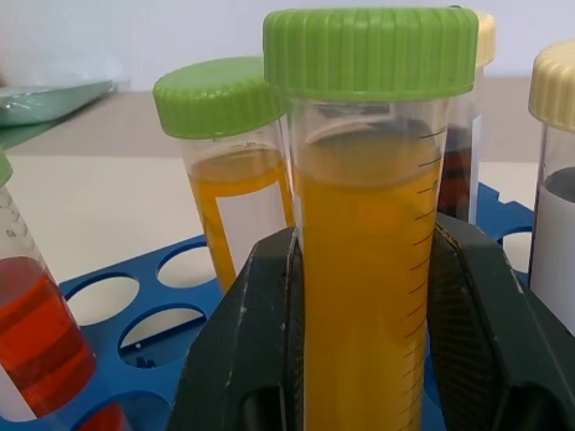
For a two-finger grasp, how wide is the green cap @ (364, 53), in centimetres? Approximately 1.2 centimetres.
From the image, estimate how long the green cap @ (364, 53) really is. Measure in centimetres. I'd guess 3.1 centimetres.
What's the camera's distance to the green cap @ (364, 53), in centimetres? It's about 6.6 centimetres away.
